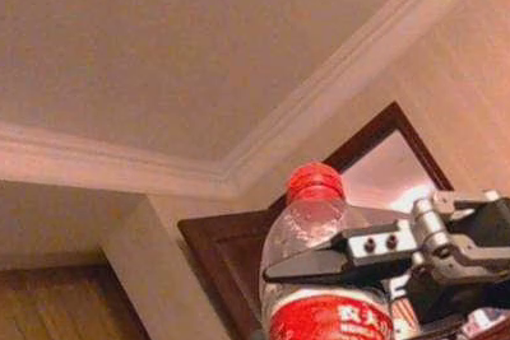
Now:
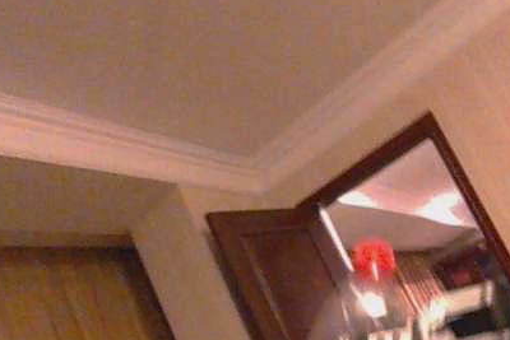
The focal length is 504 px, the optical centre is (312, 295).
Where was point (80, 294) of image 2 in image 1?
[56, 316]
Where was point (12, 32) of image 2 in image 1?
out of view
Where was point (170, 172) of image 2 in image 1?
[137, 183]
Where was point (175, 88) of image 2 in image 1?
[135, 97]
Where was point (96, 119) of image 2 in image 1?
[56, 134]
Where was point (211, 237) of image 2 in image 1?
[185, 246]
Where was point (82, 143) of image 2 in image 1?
[44, 159]
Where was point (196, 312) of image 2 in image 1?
[177, 323]
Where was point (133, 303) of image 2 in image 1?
[111, 321]
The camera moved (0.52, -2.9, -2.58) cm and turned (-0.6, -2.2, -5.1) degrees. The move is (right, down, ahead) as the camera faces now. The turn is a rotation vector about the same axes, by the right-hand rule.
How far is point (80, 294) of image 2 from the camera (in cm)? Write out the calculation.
Same point in image 1: (56, 316)
Lens distortion: small
With the camera's turn undone = (56, 316) rotated by (0.6, 2.2, 5.1) degrees = (79, 289)
Shift in y = 289 - 294 = -5 px, too small to triangulate
Depth by eye ≈ 271.4 cm
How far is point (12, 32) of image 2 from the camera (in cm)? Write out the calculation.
Same point in image 1: out of view, so can't triangulate
Depth by eye ≈ 158.2 cm
